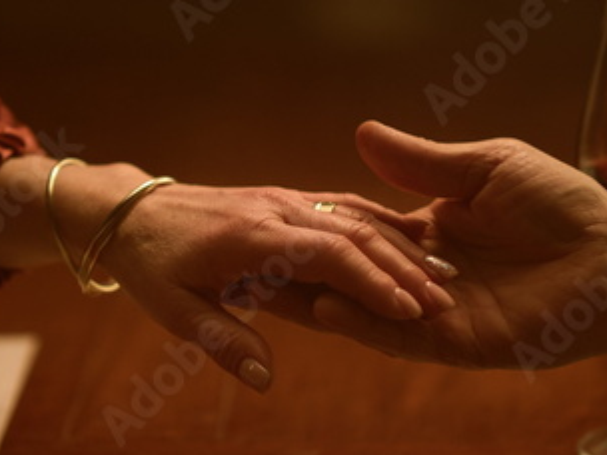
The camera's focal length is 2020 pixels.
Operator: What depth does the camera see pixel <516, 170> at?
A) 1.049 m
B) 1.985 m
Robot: A
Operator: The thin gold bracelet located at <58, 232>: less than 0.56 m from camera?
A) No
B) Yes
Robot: A
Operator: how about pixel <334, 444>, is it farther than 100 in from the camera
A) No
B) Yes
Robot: A
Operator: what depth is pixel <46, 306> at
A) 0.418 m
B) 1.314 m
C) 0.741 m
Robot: B
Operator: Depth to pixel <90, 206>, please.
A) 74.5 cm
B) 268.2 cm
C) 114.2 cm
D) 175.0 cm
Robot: C
